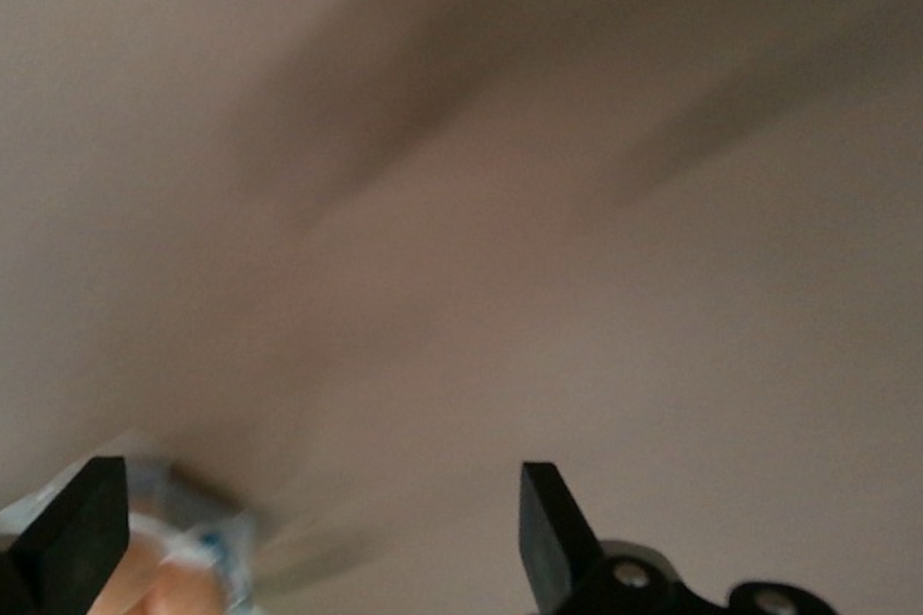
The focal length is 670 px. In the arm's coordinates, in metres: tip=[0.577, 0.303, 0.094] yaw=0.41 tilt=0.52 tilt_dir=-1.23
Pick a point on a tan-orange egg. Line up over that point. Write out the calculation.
Tan-orange egg: pixel (130, 583)
Spot straight below the gripper: (351, 235)
Offset right in the image ≈ -0.119 m
Offset up in the image ≈ -0.207 m
Image right, in the arm's axes = (cos(yaw), sin(yaw)) = (cos(0.41), sin(0.41)) = (0.917, 0.399)
Image up, in the arm's axes = (-sin(yaw), cos(yaw)) = (-0.399, 0.917)
Move = offset right × image right + offset up × image up = -0.119 × (0.917, 0.399) + (-0.207) × (-0.399, 0.917) = (-0.027, -0.237) m
Goal = tip + move = (0.577, 0.303) + (-0.027, -0.237) = (0.550, 0.066) m
Length of the move = √((-0.027)² + (-0.237)²) = 0.239 m
Lined up already (within 0.02 m)? 0.239 ≥ 0.02, so no
